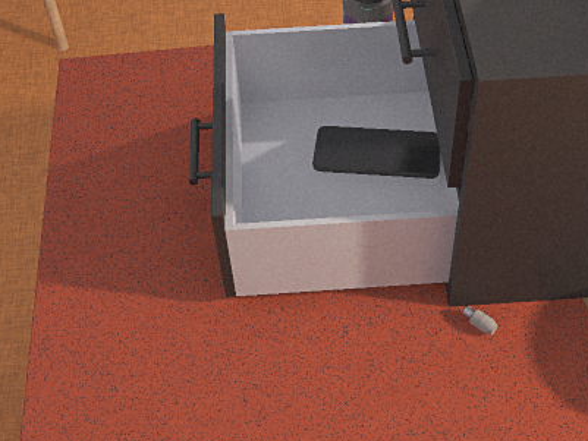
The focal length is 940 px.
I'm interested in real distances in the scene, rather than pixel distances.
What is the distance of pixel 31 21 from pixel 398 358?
1.81 m

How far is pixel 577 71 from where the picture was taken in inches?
31.83

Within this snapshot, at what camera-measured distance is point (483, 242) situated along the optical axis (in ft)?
3.21

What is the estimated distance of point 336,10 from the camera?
8.116ft

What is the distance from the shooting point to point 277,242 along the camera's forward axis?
100.4cm

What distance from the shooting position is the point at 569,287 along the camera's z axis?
3.446 feet

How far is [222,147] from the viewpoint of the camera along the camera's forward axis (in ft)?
3.36

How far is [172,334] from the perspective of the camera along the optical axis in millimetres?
1065

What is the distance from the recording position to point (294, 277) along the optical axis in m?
1.05

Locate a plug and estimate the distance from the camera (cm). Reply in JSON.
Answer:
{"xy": [480, 320], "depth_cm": 103.6}

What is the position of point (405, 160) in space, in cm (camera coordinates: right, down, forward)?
(14.1, -7.6, 118.3)

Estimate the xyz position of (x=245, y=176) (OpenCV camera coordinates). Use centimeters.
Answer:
(-6.1, -5.5, 119.0)

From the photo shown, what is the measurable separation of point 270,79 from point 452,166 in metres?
0.40
